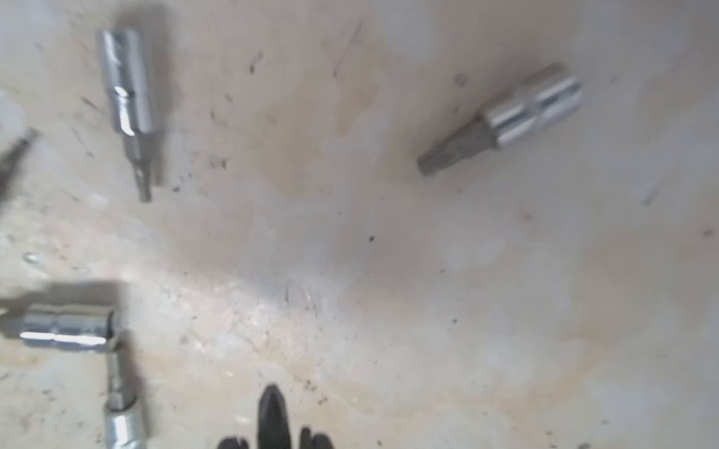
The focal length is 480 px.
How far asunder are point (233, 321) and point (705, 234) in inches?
5.02

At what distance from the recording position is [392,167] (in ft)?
0.400

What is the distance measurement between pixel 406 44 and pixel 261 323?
7.6 centimetres

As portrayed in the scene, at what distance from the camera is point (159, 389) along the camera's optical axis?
13.2 cm

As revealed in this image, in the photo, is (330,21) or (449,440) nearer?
(330,21)

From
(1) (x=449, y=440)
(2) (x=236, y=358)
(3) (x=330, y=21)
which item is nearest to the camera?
(3) (x=330, y=21)

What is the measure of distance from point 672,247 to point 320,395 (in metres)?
0.102

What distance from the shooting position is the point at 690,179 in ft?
0.459

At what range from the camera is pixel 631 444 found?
0.171 m

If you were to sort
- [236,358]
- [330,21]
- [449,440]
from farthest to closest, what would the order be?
1. [449,440]
2. [236,358]
3. [330,21]

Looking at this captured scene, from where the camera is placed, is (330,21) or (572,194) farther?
(572,194)

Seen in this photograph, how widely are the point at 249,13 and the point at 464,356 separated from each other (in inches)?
4.09

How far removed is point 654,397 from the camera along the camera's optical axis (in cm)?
16.6

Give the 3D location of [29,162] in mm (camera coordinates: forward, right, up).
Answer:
(103, -79, 13)

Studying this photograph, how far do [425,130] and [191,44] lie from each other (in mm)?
59

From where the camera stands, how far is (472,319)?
143mm

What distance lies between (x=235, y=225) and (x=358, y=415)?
0.065 metres

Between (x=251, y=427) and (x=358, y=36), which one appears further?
(x=251, y=427)

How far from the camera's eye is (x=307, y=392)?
141 mm

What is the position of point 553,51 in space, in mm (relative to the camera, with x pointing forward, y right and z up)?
(120, 44, 38)

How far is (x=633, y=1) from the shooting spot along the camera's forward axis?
4.69 inches

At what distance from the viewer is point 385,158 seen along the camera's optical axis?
0.121 metres

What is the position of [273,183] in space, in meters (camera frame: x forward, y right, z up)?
(0.117, -0.022, 0.009)
